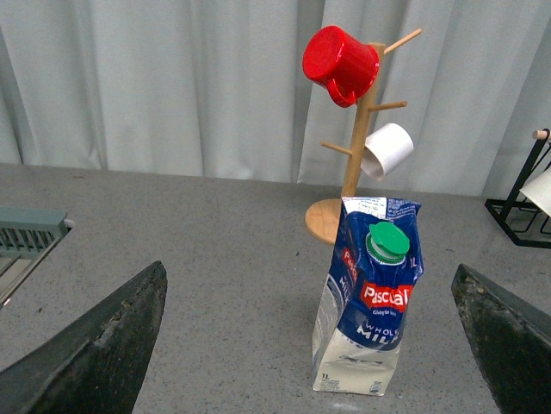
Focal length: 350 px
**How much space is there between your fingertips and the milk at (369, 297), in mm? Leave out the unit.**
168

